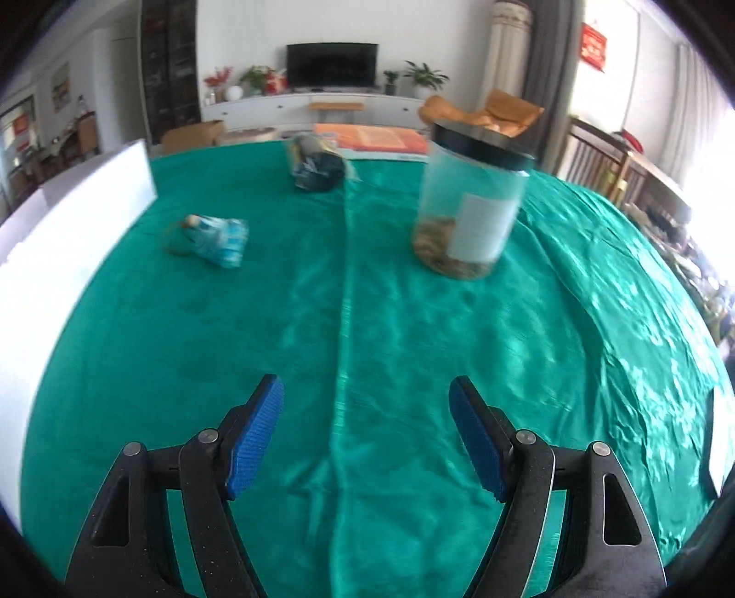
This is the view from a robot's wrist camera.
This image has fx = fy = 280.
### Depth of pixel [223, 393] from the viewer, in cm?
About 15.3 cm.

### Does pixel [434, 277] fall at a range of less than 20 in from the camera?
Yes.

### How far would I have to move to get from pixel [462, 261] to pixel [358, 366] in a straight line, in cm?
About 12.0 cm.

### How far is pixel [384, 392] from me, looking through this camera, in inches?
About 6.4 in.

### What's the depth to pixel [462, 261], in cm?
About 21.8 cm.

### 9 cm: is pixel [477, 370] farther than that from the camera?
Yes.

